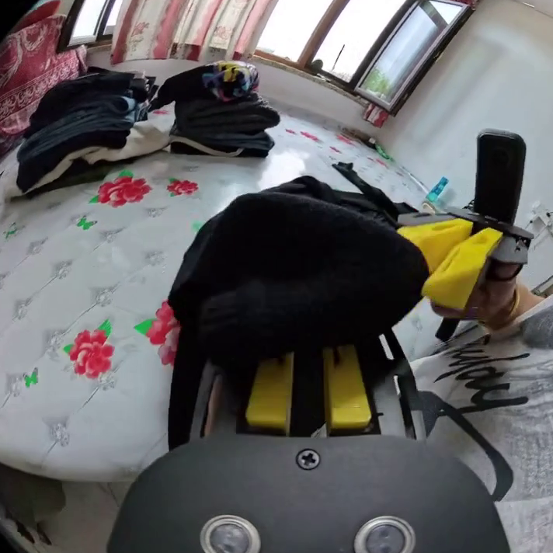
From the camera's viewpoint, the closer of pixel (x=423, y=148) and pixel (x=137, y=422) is pixel (x=137, y=422).
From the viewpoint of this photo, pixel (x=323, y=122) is 66.5 inches away.
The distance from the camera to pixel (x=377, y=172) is 49.3 inches.
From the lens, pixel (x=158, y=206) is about 18.1 inches away.
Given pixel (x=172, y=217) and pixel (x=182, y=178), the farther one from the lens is pixel (x=182, y=178).
